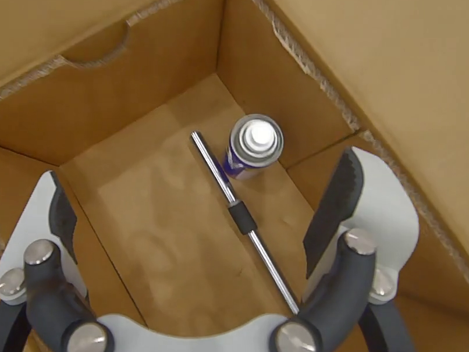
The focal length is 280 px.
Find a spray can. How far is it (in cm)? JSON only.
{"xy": [256, 139], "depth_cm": 21.7}
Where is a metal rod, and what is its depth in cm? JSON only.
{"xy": [197, 139], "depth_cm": 31.2}
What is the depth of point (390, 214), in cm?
7.8
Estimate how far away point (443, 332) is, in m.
0.178
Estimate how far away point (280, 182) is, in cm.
31.9
